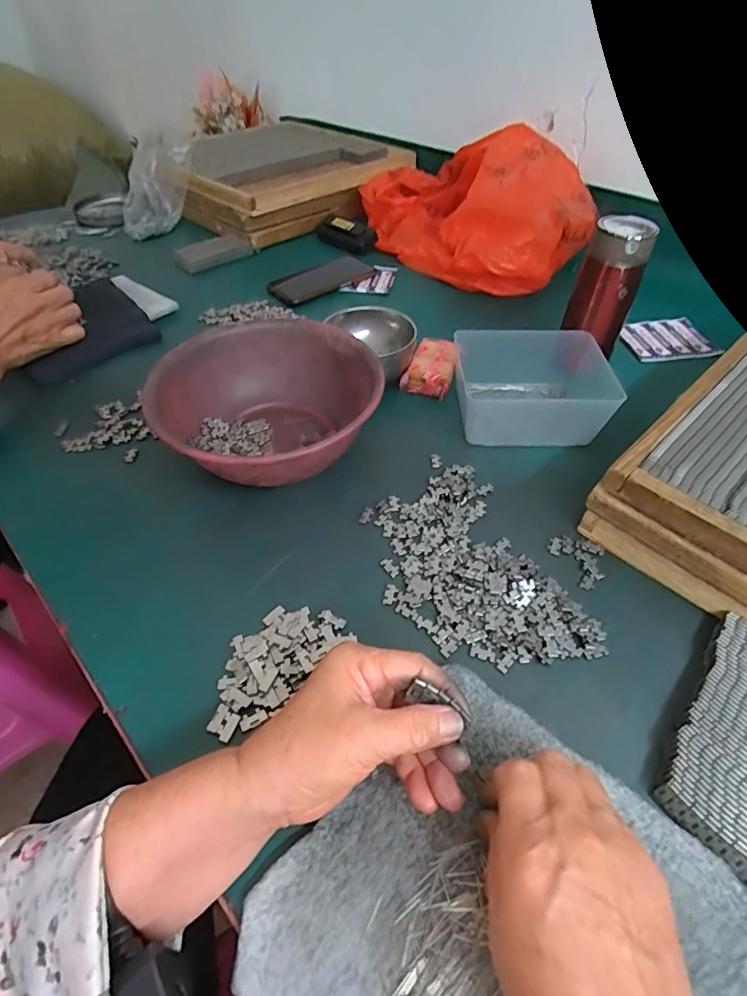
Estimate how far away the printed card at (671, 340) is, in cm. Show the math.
Edges: (620, 333), (723, 352)
Actual size: about 14.0 cm
Apparent size = sqrt((723 - 620)^2 + (352 - 333)^2) = 105 px
Focal length: about 480 px
Depth = focal length * actual size / apparent size = 480 * 14.0 / 105 = 64.0 cm
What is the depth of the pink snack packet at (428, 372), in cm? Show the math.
Edges: (442, 339), (421, 395)
Actual size: about 7.0 cm
Apparent size = sqrt((442 - 421)^2 + (395 - 339)^2) = 60 px
Depth = focal length * actual size / apparent size = 480 * 7.0 / 60 = 56.0 cm
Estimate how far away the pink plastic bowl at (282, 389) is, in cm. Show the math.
Edges: (140, 395), (383, 395)
Actual size: about 24.0 cm
Apparent size = 383 - 140 = 243 px
Depth = focal length * actual size / apparent size = 480 * 24.0 / 243 = 47.4 cm
